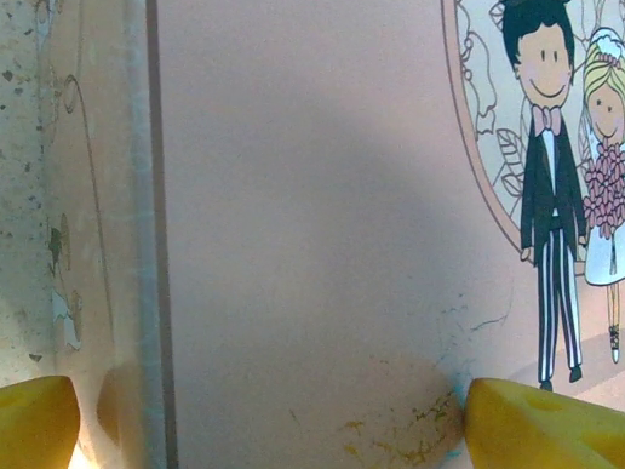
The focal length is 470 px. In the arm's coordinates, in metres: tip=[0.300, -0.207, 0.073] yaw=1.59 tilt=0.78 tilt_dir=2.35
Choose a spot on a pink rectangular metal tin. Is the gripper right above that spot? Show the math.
Pink rectangular metal tin: pixel (298, 183)
Spot straight below the gripper: (267, 404)
Gap right in the picture ≈ -0.007 m (measured in the arm's xy plane; from this camera angle, the point appears right of the landing spot)
Gap up in the picture ≈ 0.041 m
Picture right, in the arm's axes = (cos(yaw), sin(yaw)) = (cos(1.59), sin(1.59)) = (-0.019, 1.000)
Picture up, in the arm's axes = (-sin(yaw), cos(yaw)) = (-1.000, -0.019)
Move = gap right × picture right + gap up × picture up = -0.007 × (-0.019, 1.000) + 0.041 × (-1.000, -0.019) = (-0.041, -0.008) m
New position = tip + move = (0.300, -0.207) + (-0.041, -0.008) = (0.259, -0.215) m
Length of the move = √((-0.041)² + (-0.008)²) = 0.042 m
Lined up (within 0.02 m)? 0.042 ≥ 0.02, so no
